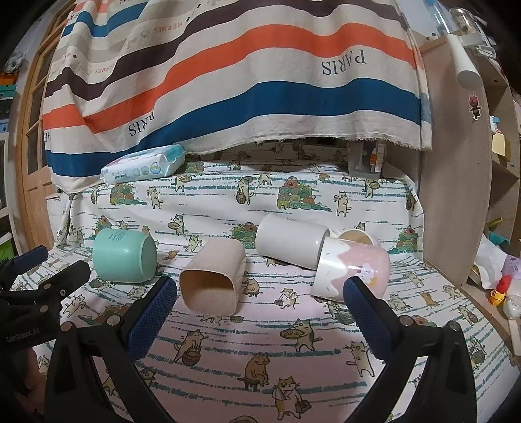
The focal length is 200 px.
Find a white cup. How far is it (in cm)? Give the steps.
Location: (285, 240)
Edge pixels: (284, 261), (296, 221)
Apparent span = sqrt((296 - 284)^2 + (261 - 221)^2) = 42 px
Actual span: about 7.0 cm
Depth = focal length * actual span / apparent span = 200 * 7.0 / 42 = 33.3 cm
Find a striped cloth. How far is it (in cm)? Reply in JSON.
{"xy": [207, 75], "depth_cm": 33.4}
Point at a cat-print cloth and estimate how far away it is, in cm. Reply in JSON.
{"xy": [292, 356], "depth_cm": 16.6}
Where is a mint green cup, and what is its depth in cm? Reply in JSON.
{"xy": [123, 256], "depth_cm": 23.6}
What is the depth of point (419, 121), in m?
0.274
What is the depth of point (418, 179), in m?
0.355
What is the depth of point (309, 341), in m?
0.183
